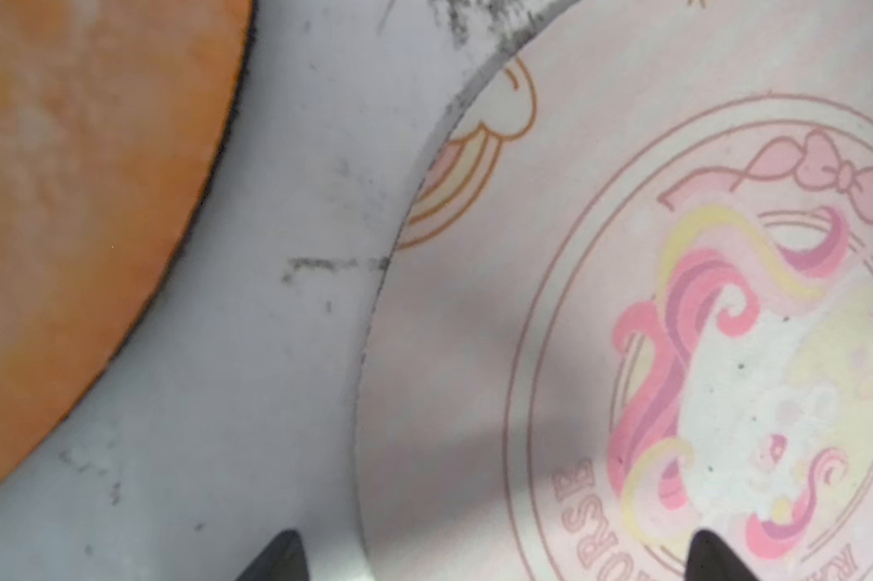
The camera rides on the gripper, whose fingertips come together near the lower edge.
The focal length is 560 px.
[INFO] camera range to the coaster at 700,315 (centimetres): 11.8
[INFO] the coaster at 700,315 left/right of gripper: right
[INFO] Gripper-view vertical move to the coaster at 700,315: up
